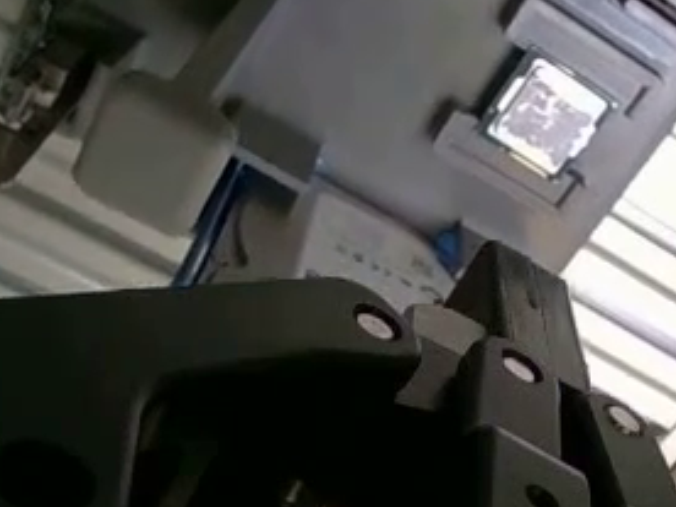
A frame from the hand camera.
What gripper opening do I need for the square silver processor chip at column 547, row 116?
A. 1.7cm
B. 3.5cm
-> B. 3.5cm
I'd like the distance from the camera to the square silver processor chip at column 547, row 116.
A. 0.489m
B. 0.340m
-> B. 0.340m
